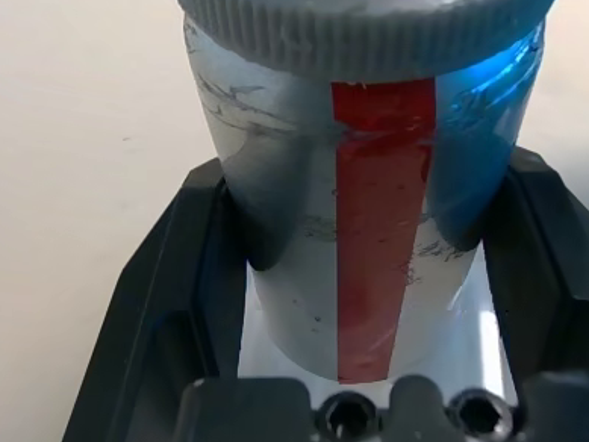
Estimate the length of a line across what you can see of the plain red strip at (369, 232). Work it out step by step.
Physical size ≈ 1.2 cm
Edges: (337, 233), (416, 231)
Apparent size = sqrt((416 - 337)^2 + (233 - 231)^2) = 79 px
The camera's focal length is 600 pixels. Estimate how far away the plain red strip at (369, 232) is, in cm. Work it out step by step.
Depth = focal length * physical size / apparent size = 600 * 1.2 / 79 = 9.1 cm
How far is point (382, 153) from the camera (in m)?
0.076
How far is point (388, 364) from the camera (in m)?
0.123
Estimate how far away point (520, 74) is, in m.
0.077
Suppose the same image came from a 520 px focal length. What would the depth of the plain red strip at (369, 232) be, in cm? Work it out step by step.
Depth = focal length * physical size / apparent size = 520 * 1.2 / 79 = 7.9 cm
